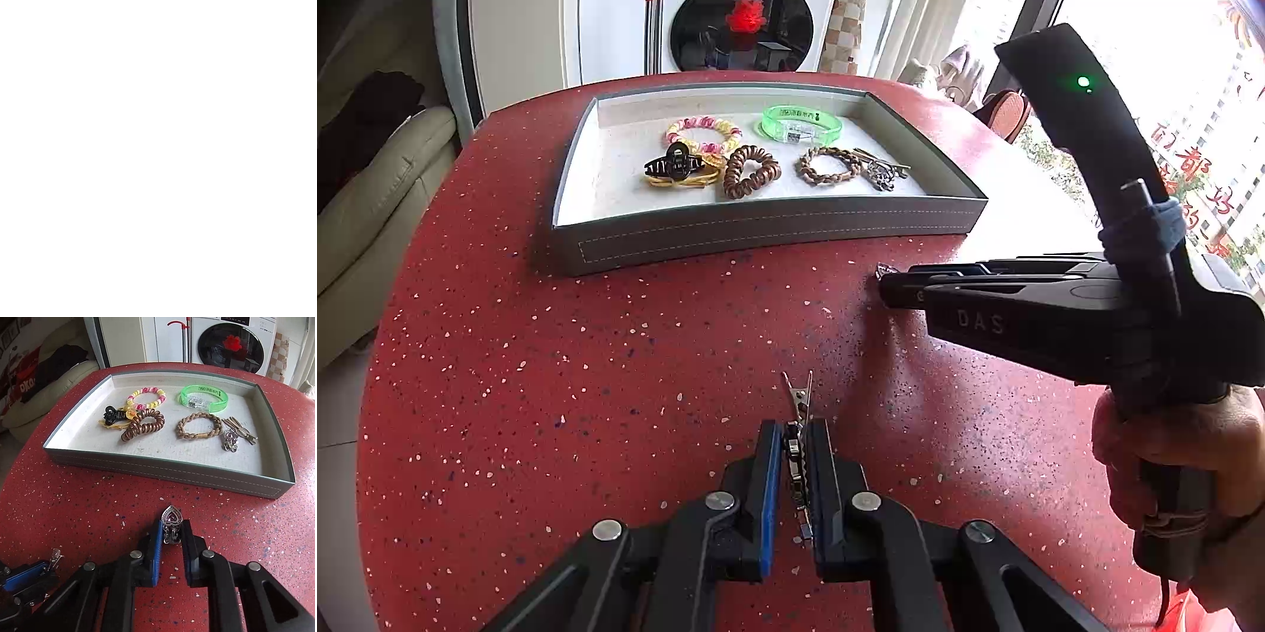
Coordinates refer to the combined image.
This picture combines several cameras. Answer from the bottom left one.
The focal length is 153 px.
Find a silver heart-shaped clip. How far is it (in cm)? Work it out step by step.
Location: (172, 517)
Edges: (171, 505), (171, 544)
Span in the image = 544 - 505 = 39 px
Physical span ~ 3.4 cm
Distance from the camera = focal length * physical span / span in the image = 153 * 3.4 / 39 = 13.3 cm
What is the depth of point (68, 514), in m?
0.139
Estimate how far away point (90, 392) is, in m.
0.202
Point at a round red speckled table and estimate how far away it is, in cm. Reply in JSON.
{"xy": [299, 528], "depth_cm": 11.8}
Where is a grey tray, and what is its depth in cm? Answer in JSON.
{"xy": [149, 465], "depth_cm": 13.0}
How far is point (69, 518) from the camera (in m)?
0.136
